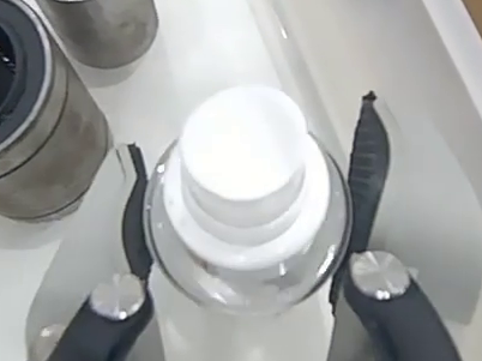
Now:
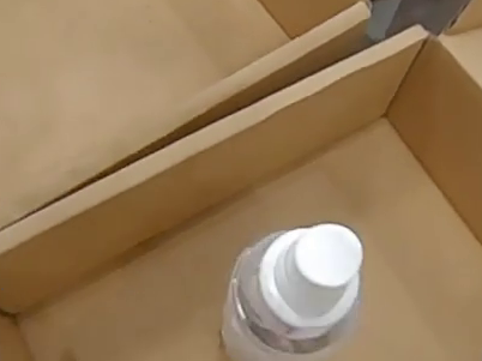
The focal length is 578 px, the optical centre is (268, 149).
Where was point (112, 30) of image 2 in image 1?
out of view
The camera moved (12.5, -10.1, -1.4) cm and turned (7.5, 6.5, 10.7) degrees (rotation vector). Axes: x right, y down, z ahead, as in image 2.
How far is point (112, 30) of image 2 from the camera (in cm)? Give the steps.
Same point in image 1: out of view, so can't triangulate
Depth by eye ≈ 30.6 cm
